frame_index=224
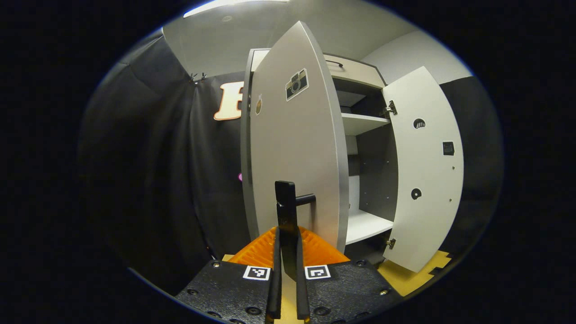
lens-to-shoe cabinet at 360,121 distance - 15 cm
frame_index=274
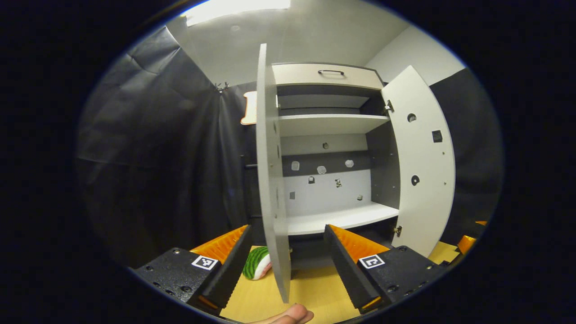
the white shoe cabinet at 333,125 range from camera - 19 cm
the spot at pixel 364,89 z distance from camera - 16 cm
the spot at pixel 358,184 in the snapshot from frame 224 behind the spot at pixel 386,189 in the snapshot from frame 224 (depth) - 7 cm
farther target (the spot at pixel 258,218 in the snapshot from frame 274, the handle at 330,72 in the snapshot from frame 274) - the spot at pixel 258,218 in the snapshot from frame 274
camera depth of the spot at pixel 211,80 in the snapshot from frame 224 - 23 cm
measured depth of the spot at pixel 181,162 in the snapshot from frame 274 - 18 cm
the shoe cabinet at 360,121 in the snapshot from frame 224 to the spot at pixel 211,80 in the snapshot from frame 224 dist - 31 cm
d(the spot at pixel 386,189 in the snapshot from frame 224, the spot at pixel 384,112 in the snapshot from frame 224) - 12 cm
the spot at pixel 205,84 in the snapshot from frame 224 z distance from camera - 23 cm
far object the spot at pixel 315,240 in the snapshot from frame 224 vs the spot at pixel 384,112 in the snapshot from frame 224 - the spot at pixel 384,112 in the snapshot from frame 224
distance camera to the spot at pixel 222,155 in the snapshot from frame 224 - 25 cm
